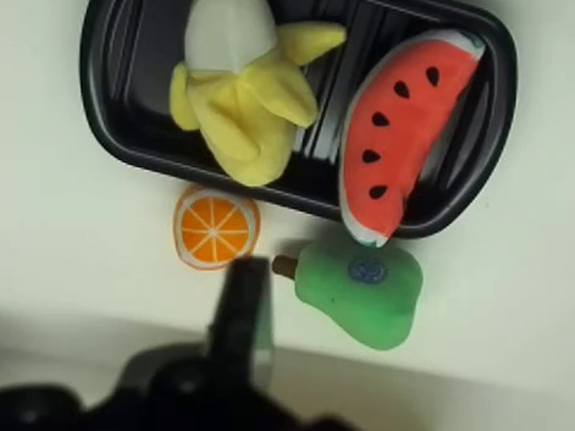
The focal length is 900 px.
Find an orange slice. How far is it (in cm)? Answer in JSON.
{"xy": [215, 215], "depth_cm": 55.6}
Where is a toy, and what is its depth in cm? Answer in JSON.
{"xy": [399, 111], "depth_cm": 51.7}
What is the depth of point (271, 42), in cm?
51.4
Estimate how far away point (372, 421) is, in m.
0.66
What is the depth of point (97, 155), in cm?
58.1
